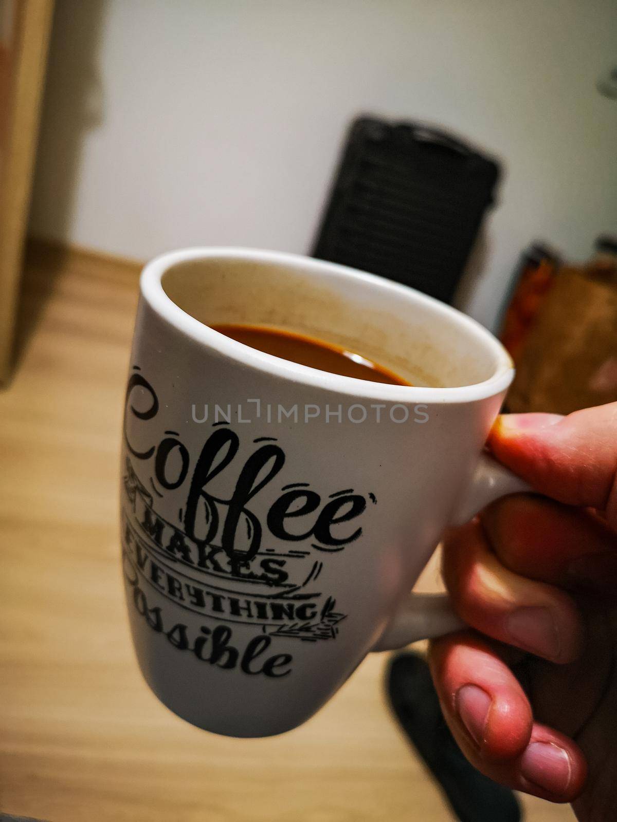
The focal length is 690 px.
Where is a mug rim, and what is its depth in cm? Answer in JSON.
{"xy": [308, 372], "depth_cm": 14.2}
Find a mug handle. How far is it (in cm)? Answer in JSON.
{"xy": [438, 604], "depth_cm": 20.1}
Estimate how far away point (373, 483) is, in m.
0.15
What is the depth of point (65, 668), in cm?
19.3
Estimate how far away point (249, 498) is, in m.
0.15
